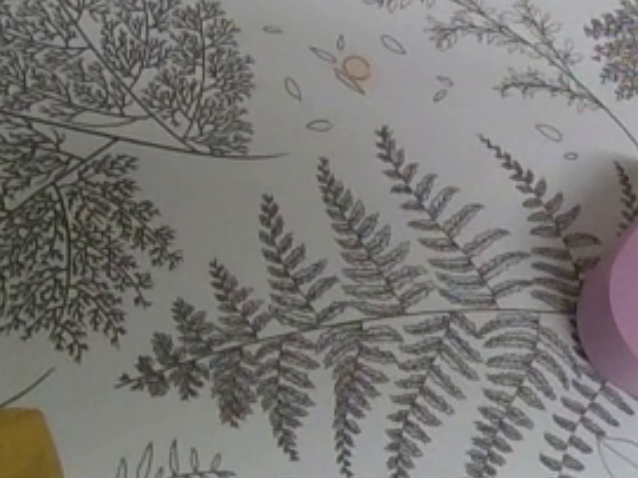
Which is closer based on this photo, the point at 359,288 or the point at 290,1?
the point at 359,288

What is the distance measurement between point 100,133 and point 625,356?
0.14 m

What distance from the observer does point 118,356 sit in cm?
21.2

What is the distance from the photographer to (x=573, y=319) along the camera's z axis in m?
0.24

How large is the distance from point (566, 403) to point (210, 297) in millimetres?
91

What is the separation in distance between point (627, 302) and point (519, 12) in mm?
103

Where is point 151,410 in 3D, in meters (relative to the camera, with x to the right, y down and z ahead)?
(-0.034, 0.035, 0.209)

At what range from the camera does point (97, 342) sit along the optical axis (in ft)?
0.69

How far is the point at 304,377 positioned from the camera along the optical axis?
0.718ft

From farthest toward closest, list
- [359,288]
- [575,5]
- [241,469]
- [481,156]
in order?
1. [575,5]
2. [481,156]
3. [359,288]
4. [241,469]

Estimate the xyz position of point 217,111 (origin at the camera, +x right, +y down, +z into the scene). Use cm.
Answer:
(-2.5, -3.2, 23.8)

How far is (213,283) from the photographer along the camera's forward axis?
8.74 inches

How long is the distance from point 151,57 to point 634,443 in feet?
0.51

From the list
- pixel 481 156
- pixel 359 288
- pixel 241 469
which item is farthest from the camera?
pixel 481 156

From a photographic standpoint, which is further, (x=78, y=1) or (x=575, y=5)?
(x=575, y=5)

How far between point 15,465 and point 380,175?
157mm

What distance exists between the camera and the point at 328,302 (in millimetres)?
226

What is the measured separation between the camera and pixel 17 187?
0.721 feet

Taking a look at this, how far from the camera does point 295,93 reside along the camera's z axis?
245 mm

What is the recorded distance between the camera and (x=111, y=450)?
20.5 centimetres

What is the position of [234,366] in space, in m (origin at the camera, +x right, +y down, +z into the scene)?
(-0.018, 0.028, 0.216)

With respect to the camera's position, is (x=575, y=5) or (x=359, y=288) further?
(x=575, y=5)

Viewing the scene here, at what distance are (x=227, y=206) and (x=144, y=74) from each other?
0.132 ft
